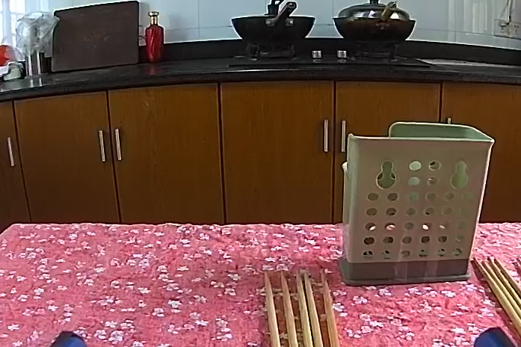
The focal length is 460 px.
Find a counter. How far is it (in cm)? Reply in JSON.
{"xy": [137, 312], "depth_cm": 38.1}
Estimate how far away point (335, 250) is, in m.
0.50
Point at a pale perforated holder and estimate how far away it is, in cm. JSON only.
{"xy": [417, 203], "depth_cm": 39.9}
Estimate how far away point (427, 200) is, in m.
0.40
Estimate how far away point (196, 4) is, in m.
1.86
